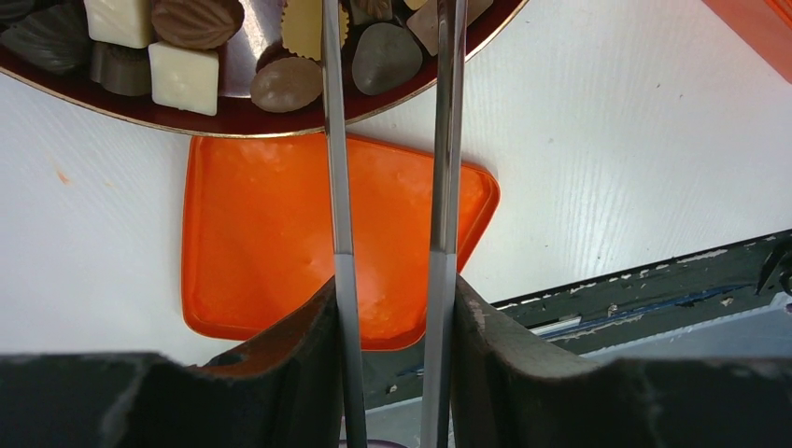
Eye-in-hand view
> Estimate how far the white square at <185, 69> sits to the left or right of the gripper tips.
9.3 centimetres to the left.
> Depth of the white square at <185, 69> from the viewer?
17.6 centimetres.
